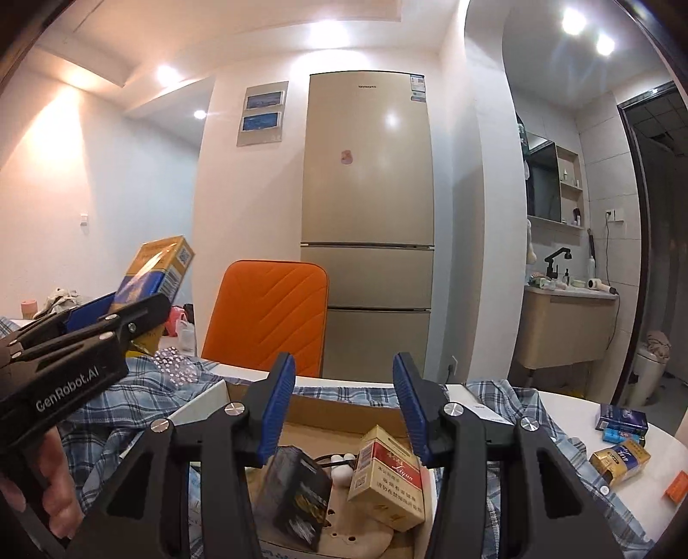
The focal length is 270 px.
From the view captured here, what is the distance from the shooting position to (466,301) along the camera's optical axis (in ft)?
4.045

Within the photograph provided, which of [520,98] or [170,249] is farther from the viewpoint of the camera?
[520,98]

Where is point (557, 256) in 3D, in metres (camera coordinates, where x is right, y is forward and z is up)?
(1.405, 1.314, 0.226)

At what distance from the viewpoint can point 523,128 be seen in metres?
0.963

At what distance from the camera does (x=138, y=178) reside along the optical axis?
2.055 metres

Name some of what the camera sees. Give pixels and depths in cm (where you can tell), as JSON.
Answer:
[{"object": "white table", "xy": [654, 434]}, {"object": "cardboard box", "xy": [344, 409], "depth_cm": 27.4}, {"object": "fridge", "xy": [370, 215], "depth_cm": 98.4}, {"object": "black pack", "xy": [297, 495]}, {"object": "orange chair", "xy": [271, 314], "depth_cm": 62.3}, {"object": "blue plaid cloth", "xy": [142, 387], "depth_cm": 25.4}]

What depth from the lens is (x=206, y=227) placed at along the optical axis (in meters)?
1.587

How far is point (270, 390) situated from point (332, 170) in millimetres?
1020

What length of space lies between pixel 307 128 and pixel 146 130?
257.5 centimetres

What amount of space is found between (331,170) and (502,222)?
0.781 meters

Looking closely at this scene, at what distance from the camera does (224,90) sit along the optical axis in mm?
1432

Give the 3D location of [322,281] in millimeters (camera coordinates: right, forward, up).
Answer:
(-47, 585, 20)

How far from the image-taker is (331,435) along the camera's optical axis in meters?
0.267

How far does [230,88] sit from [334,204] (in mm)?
1512

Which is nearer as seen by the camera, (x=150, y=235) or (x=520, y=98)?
(x=520, y=98)

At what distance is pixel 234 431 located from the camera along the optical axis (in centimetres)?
6.8

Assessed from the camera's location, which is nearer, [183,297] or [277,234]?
[277,234]

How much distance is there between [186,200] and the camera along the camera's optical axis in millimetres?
2884
